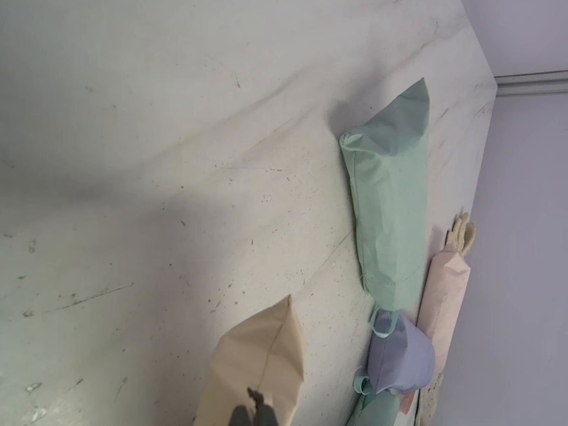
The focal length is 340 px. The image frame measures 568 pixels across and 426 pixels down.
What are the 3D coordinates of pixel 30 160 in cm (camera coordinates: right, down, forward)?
(-8.2, -1.6, 10.3)

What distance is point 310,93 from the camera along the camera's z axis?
0.218m

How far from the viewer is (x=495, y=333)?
0.719 meters

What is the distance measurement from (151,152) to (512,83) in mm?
785

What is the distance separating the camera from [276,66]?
189 mm

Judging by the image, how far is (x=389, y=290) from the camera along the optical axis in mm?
305

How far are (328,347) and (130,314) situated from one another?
19.9 cm

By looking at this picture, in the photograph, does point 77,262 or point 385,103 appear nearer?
point 77,262

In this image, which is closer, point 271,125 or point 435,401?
point 271,125

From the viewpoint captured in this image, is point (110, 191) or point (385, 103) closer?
point (110, 191)

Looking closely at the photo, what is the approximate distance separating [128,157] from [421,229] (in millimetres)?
244

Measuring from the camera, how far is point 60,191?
0.111 m

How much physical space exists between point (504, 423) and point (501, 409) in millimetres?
25

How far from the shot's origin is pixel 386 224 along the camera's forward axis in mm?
265

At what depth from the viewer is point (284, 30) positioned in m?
0.190

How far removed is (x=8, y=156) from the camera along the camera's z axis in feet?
0.323

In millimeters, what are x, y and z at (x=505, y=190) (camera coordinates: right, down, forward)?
(441, -39, 720)
